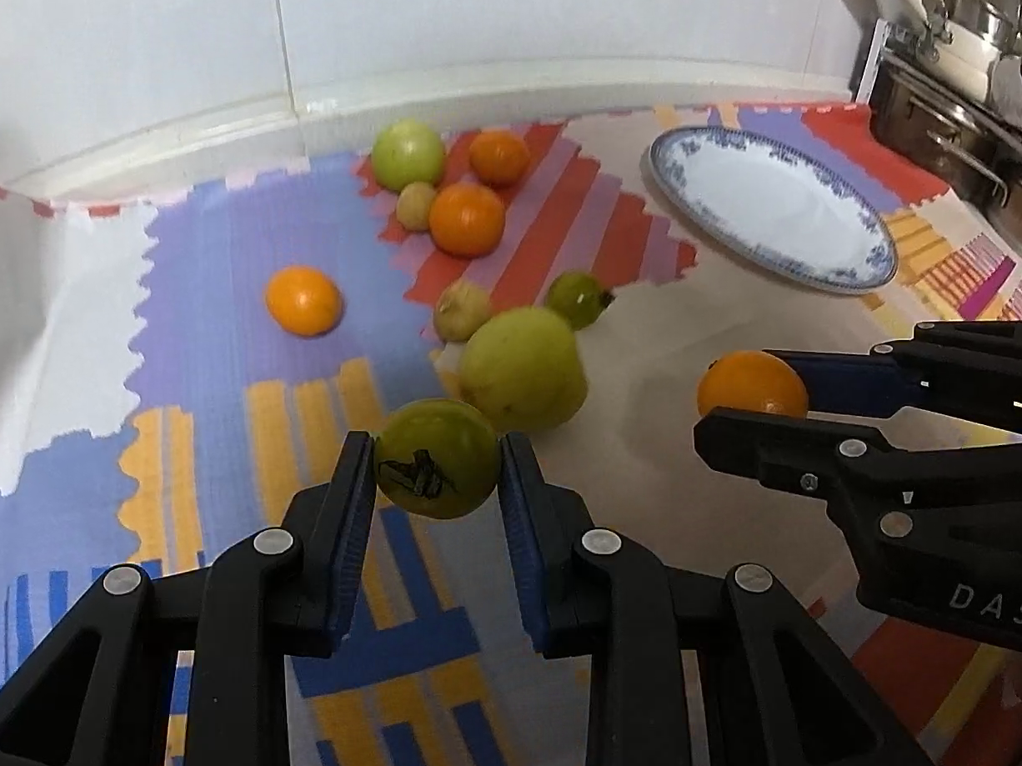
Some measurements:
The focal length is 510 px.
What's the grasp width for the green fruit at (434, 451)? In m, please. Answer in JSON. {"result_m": 0.028}
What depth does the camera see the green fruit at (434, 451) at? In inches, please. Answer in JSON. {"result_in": 4.2}
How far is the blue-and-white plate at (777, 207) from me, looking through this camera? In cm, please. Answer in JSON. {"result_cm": 32.1}
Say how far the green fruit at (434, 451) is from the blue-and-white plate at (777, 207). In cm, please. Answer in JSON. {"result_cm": 35.5}
